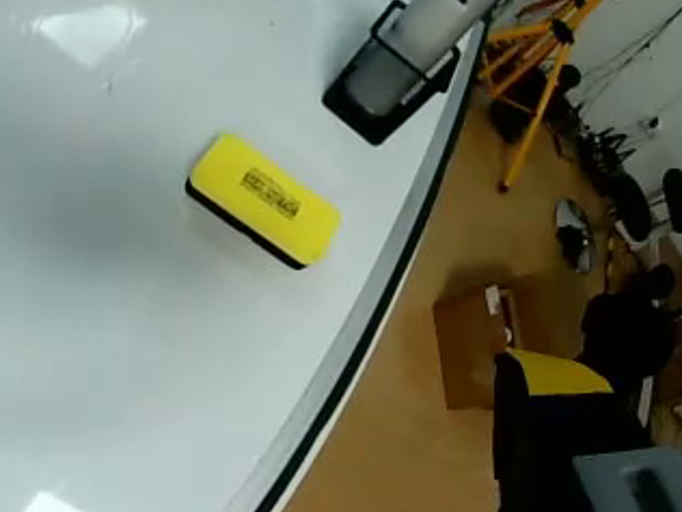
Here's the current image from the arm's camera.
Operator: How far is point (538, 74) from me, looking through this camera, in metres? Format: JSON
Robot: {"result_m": 1.813}
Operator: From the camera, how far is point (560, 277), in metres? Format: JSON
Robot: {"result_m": 1.860}
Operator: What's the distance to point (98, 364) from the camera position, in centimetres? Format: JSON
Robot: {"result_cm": 24.8}
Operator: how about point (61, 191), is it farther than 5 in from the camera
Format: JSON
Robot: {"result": true}
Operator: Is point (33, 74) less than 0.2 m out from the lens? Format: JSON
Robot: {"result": false}
